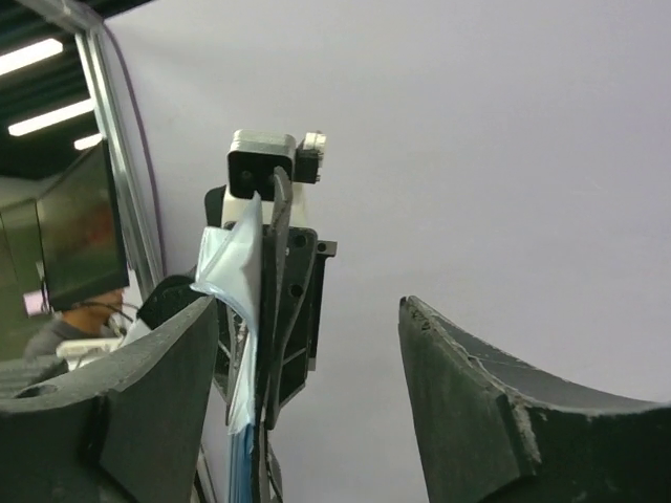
**Compute the depth of the spot at 163,297 in camera coordinates.
Options: 37cm | 94cm | 149cm | 59cm**
37cm

**Going by depth from the camera, is the spot at 356,468 the nearer one relative to the spot at 57,55?
Options: No | Yes**
Yes

**Is the spot at 16,188 more distant from the camera than 1000cm?
Options: Yes | No**
No

**How far does the spot at 203,455 lie from the point of view of this shot?
Options: 39cm | 21cm | 74cm**
74cm

**Need the closer of the spot at 563,234 and the spot at 33,24 to the camera.
Options: the spot at 563,234 | the spot at 33,24**
the spot at 563,234

